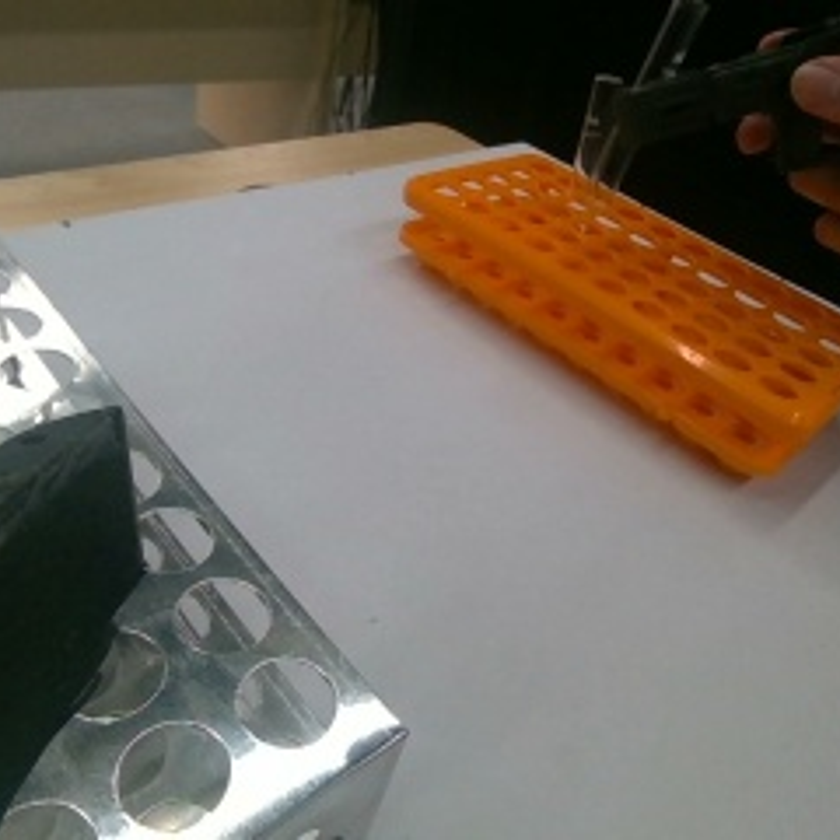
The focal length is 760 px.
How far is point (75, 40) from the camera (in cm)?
143.5
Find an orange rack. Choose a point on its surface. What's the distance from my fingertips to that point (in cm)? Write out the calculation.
Where the fingertips would meet: pixel (497, 433), depth ≈ 11.2 cm
Orange rack: pixel (726, 351), depth ≈ 34.2 cm
Forward = object depth - fingertip depth = 34.2 - 11.2 = 23.0 cm
Right of the fingertips ≈ 12.4 cm
Down from the fingertips ≈ -3.3 cm
Straight-line distance = √(forward² + right² + down²) = √(23.0² + 12.4² + (-3.3)²) = 26.3 cm
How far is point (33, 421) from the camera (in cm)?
18.6
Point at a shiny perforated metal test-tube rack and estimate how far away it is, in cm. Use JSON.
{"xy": [232, 740], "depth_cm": 13.7}
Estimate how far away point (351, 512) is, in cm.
28.6
